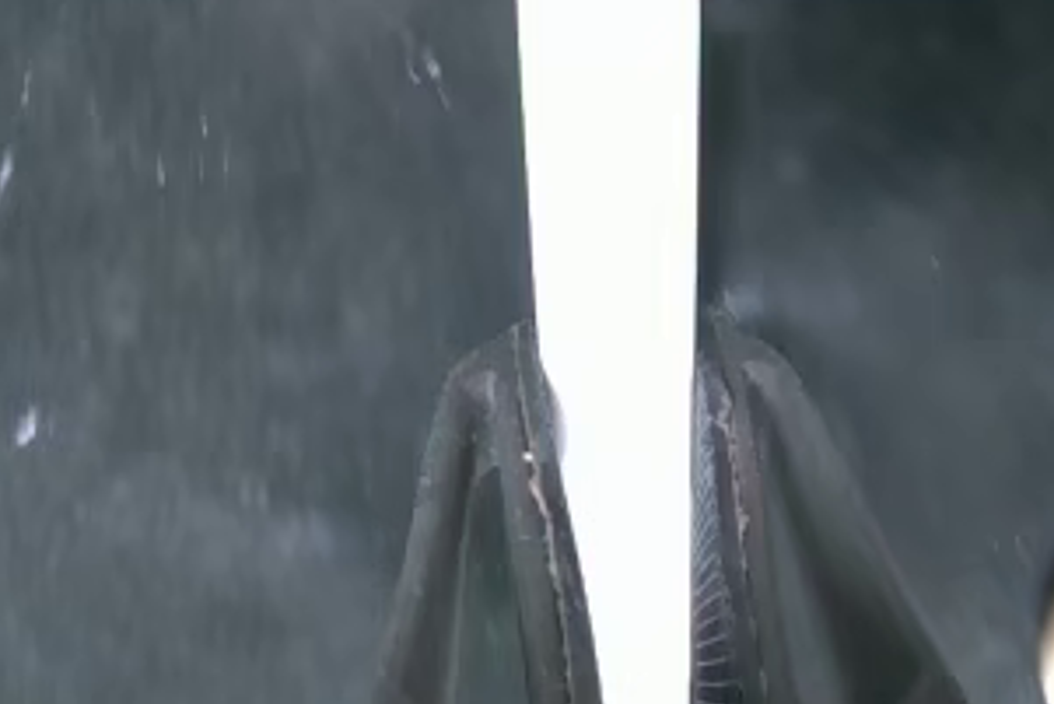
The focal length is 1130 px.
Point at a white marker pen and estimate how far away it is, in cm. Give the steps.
Location: (604, 197)
Edge pixels: (537, 334), (691, 334)
Size in the image = 691 - 537 = 154 px
Physical size ≈ 1.4 cm
Depth = focal length × physical size / size in the image = 1130 × 1.4 / 154 = 10.3 cm
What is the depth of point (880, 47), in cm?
11.1
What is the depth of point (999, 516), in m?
0.144
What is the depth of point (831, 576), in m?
0.088
